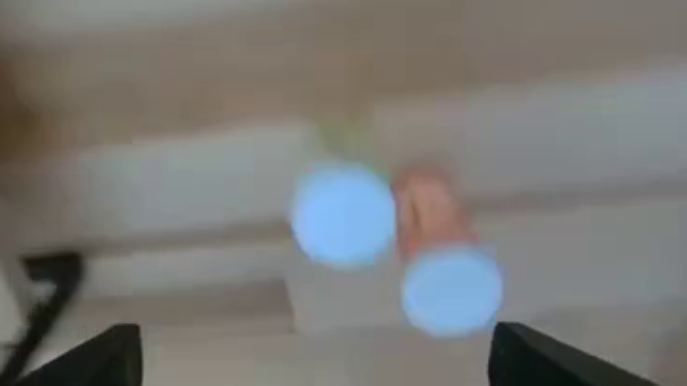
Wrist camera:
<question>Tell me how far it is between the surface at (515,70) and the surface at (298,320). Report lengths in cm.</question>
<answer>The real-world distance between the surface at (515,70) and the surface at (298,320) is approximately 12.0cm.</answer>
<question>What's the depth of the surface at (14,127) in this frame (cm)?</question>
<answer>From the viewpoint of this photo, the surface at (14,127) is 20.3cm away.</answer>
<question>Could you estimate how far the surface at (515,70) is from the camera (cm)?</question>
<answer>The surface at (515,70) has a depth from the camera of 20.4cm.</answer>
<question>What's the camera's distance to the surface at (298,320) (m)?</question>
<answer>Seen from the camera, the surface at (298,320) lies at a depth of 0.242m.</answer>
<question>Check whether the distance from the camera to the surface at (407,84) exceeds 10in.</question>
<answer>no</answer>
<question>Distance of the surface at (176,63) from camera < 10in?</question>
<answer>yes</answer>
